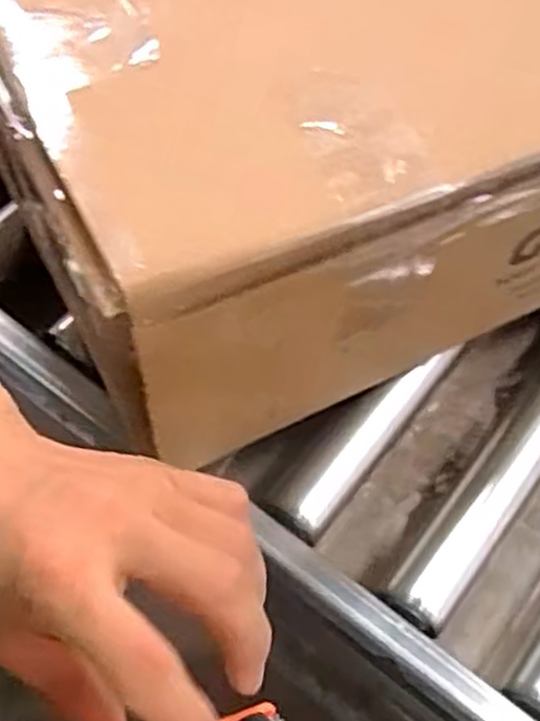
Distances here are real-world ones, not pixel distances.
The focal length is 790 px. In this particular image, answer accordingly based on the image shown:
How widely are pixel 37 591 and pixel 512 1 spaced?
439 millimetres

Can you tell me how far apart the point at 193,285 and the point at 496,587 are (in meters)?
0.329

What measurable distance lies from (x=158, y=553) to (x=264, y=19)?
0.423m

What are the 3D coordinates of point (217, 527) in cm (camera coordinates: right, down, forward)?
(-1.7, 5.5, 25.7)

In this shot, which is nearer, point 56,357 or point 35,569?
point 35,569

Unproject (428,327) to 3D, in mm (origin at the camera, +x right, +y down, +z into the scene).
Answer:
(94, -17, 465)

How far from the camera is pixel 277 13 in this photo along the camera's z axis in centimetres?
54.9

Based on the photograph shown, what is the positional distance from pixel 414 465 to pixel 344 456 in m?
0.087

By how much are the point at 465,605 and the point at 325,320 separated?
243mm

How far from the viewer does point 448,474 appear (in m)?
0.565

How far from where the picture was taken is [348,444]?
1.683 feet

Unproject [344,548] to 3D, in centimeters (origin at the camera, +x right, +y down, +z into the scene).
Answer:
(5.3, 13.3, 54.2)

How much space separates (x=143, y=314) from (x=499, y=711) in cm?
31.4

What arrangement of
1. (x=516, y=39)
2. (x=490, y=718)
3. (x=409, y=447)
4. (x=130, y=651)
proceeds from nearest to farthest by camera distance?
(x=130, y=651)
(x=490, y=718)
(x=516, y=39)
(x=409, y=447)

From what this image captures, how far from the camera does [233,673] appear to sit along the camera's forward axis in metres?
0.253

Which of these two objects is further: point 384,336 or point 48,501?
point 384,336

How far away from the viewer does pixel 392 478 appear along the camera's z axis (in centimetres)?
56.7

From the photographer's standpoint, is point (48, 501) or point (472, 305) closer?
point (48, 501)

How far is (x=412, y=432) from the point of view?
0.591m

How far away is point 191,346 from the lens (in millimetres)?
345

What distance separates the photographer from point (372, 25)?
53.2 cm

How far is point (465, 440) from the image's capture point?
581mm

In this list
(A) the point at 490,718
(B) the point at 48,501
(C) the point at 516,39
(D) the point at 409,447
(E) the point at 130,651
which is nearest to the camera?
(E) the point at 130,651
